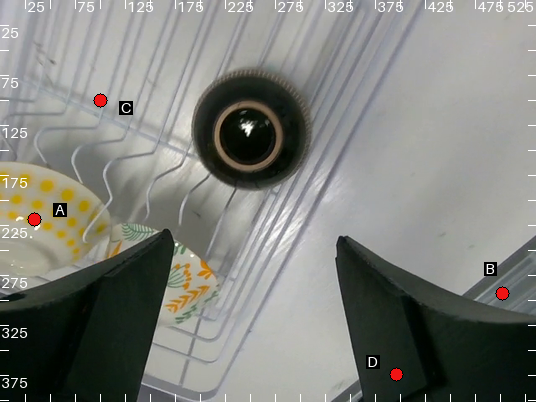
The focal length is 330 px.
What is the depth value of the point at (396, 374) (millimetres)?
83 mm
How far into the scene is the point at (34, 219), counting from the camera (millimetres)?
261 mm
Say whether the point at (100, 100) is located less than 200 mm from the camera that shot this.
no
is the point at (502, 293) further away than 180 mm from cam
yes
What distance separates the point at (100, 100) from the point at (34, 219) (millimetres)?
138 mm
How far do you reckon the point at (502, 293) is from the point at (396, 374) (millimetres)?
414 mm
